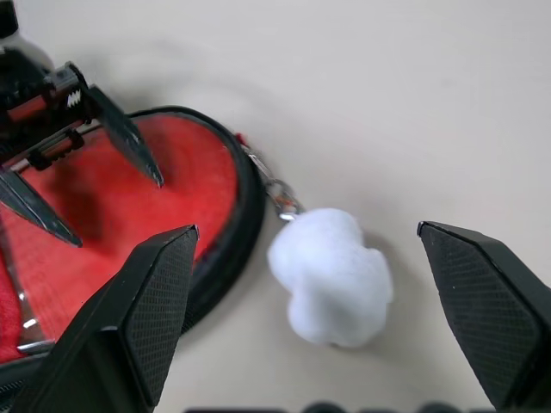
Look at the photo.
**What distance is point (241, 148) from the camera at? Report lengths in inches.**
8.9

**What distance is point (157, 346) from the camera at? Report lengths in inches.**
2.8

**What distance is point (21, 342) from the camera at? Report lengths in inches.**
7.3

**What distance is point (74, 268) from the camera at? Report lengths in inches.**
7.8

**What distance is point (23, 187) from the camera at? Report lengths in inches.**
6.8

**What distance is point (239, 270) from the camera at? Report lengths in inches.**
7.8

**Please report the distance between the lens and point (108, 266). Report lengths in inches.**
7.7

